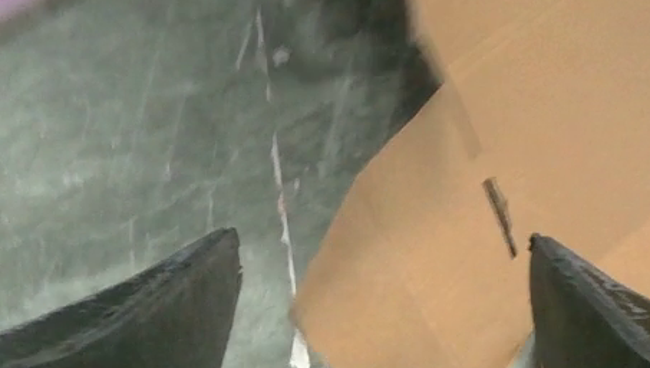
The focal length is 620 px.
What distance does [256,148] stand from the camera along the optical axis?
0.29 metres

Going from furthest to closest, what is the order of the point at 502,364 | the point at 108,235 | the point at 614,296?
the point at 502,364 → the point at 108,235 → the point at 614,296

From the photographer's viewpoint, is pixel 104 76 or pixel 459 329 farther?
pixel 459 329

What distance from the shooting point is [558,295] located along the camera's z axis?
114 millimetres

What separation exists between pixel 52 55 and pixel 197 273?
16.7cm

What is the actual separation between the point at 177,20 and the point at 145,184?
2.82 inches

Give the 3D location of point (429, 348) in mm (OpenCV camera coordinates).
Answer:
(56, 86, 322)

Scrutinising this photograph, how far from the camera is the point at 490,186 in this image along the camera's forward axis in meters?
0.32

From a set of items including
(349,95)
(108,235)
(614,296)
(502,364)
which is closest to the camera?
(614,296)

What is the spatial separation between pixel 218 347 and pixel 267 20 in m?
0.19

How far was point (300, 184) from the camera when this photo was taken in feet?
0.98

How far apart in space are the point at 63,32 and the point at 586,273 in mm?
223

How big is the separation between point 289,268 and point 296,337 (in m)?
0.03

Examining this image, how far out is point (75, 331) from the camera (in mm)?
92

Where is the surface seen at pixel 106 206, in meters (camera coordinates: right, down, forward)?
(-0.086, 0.009, 0.261)

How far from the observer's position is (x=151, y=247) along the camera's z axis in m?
0.27

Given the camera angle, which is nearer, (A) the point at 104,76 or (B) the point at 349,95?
(A) the point at 104,76

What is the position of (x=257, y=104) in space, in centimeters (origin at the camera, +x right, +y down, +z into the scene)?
(-3.0, -3.7, 29.1)

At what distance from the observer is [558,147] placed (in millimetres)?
325

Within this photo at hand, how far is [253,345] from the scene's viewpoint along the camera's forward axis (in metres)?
0.28

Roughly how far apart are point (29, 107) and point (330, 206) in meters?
0.13

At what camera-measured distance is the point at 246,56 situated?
0.950 ft
